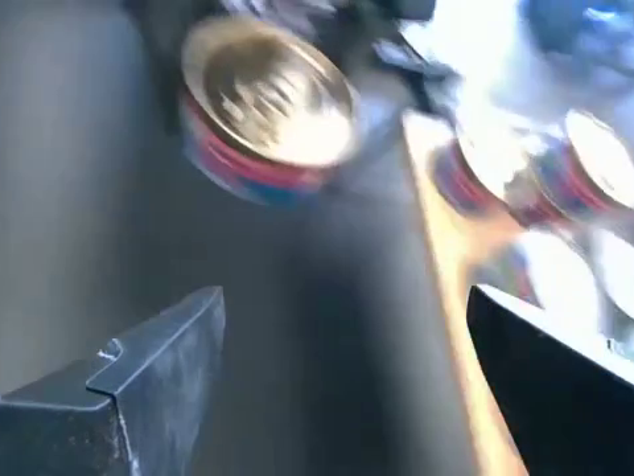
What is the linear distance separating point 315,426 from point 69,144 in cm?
22.3

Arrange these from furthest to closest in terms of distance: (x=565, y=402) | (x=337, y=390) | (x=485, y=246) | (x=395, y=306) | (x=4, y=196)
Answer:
(x=485, y=246) → (x=395, y=306) → (x=337, y=390) → (x=4, y=196) → (x=565, y=402)

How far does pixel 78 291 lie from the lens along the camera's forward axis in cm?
22.5

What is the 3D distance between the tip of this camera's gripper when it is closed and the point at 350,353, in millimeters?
188

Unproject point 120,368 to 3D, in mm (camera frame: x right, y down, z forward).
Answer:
(-29, 20, 64)

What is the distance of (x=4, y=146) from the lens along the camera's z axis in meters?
0.237

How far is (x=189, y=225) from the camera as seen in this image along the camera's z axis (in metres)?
0.270

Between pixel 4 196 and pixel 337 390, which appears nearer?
pixel 4 196

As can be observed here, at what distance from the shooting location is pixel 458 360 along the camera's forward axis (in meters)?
0.324

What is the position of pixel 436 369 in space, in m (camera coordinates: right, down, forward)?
(0.089, 0.098, 0.318)

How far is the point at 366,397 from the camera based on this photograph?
28.0 centimetres

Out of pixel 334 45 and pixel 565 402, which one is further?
pixel 334 45

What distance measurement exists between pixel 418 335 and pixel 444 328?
0.028 meters

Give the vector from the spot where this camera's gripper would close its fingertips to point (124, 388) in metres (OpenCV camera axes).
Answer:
(-0.037, 0.002, -0.050)

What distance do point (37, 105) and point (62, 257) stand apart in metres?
0.099

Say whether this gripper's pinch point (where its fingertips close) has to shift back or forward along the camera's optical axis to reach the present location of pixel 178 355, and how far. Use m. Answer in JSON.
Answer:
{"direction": "back", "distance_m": 0.032}

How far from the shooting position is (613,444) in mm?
64

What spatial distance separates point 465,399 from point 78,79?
34.7 cm

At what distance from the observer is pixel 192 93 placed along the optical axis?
7.06 inches

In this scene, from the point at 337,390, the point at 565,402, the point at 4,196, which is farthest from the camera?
the point at 337,390

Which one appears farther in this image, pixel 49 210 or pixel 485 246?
pixel 485 246

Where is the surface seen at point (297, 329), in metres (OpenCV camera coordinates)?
(-0.012, 0.059, 0.276)

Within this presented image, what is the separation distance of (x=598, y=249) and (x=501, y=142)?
0.121 m

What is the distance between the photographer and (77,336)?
0.711ft

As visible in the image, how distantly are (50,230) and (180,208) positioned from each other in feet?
0.237

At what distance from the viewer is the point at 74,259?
23.0cm

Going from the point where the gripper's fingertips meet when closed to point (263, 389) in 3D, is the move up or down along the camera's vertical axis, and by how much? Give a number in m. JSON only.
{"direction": "down", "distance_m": 0.070}
